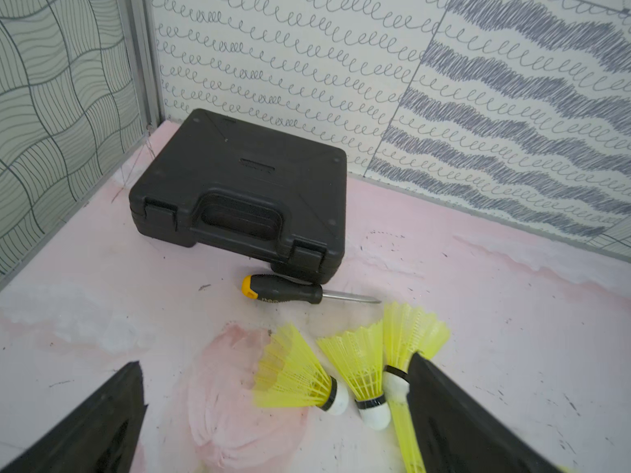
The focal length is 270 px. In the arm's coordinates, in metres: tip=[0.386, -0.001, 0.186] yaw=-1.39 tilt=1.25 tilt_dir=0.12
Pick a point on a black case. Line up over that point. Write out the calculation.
Black case: pixel (257, 166)
Where the gripper would land: (238, 450)
Offset right in the picture ≈ -0.007 m (as if seen from straight overhead; perspective puts the point's pixel right of the landing spot)
Offset up in the picture ≈ 0.247 m
Picture right, in the arm's axes = (cos(yaw), sin(yaw)) = (cos(-1.39), sin(-1.39)) = (0.180, -0.984)
Picture up, in the arm's axes = (-sin(yaw), cos(yaw)) = (0.984, 0.180)
Move = offset right × picture right + offset up × picture up = -0.007 × (0.180, -0.984) + 0.247 × (0.984, 0.180) = (0.242, 0.051) m
New position = tip + move = (0.386, -0.001) + (0.242, 0.051) = (0.628, 0.050) m
Length of the move = √(0.242² + 0.051²) = 0.247 m
Lined up to begin with (within 0.02 m)? 0.247 ≥ 0.02, so no
